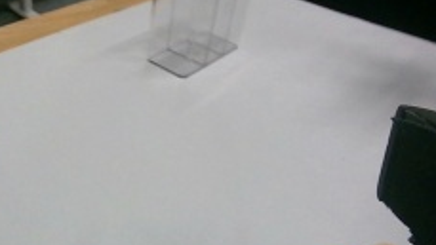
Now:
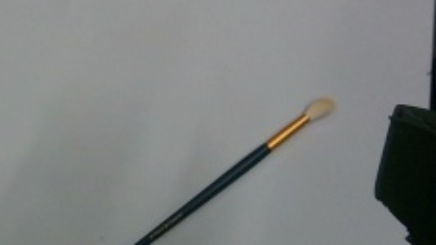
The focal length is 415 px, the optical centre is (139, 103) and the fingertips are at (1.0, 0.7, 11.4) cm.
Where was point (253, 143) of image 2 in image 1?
out of view
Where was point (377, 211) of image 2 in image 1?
out of view
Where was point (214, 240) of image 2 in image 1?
out of view
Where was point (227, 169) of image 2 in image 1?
out of view
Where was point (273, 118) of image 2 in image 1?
[337, 244]
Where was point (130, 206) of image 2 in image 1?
out of view
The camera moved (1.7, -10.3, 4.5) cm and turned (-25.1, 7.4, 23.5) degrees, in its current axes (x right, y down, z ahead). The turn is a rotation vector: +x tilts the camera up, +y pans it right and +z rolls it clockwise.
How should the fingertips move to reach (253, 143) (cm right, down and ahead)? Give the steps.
In image 1: out of view, so can't triangulate
Depth by eye ≈ 27.4 cm
Right of the camera = (x - centre x) × depth / focal length = (253 - 139) × 27.4 / 415 = 7.5 cm
Down from the camera = (y - centre y) × depth / focal length = (143 - 103) × 27.4 / 415 = 2.6 cm
From the fingertips = (right, down, depth) - fingertips = (7.5, 2.6, 27.4) - (1.0, 0.7, 11.4) = (6.5, 1.9, 16.0) cm
Would closing now pinch that exact spot? no
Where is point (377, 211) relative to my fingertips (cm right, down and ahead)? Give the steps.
In image 1: out of view, so can't triangulate
Depth by eye ≈ 24.6 cm
Right of the camera ≈ 14.3 cm
Down from the camera ≈ 6.5 cm
From the fingertips = (right, down, depth) - fingertips = (14.3, 6.5, 24.6) - (1.0, 0.7, 11.4) = (13.3, 5.8, 13.2) cm
Would closing now pinch that exact spot? no
